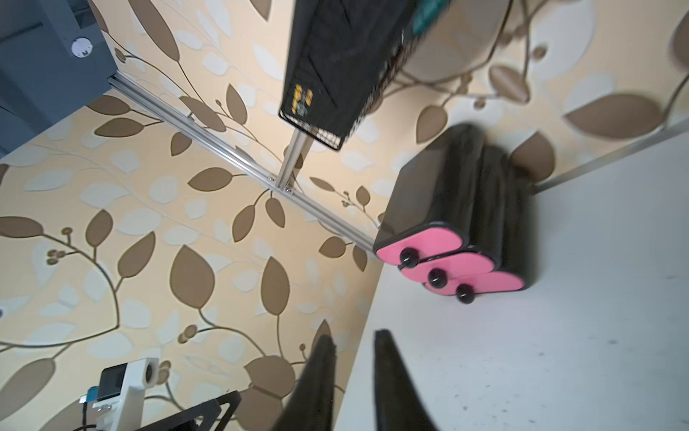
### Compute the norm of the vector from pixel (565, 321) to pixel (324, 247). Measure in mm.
approx. 618 mm

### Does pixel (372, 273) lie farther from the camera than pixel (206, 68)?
yes

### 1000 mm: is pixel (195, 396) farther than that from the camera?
no

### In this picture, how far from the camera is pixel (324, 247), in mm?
approx. 805 mm

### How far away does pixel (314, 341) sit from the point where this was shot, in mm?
approx. 693 mm

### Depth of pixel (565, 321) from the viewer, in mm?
approx. 290 mm

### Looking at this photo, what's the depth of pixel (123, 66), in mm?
approx. 655 mm

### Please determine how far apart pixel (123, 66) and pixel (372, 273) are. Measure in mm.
approx. 922 mm

